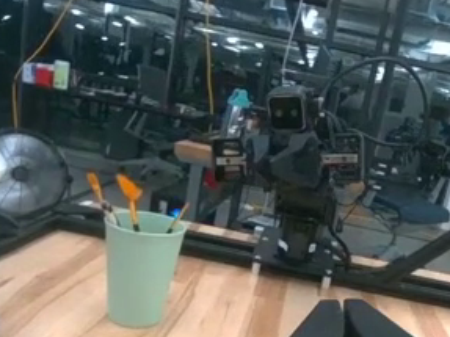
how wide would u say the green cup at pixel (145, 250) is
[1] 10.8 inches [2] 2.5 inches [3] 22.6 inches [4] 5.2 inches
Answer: 2
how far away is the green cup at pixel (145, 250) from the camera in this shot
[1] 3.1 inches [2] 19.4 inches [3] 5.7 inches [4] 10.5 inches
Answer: 2
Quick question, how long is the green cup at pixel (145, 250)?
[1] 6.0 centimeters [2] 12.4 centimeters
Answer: 2
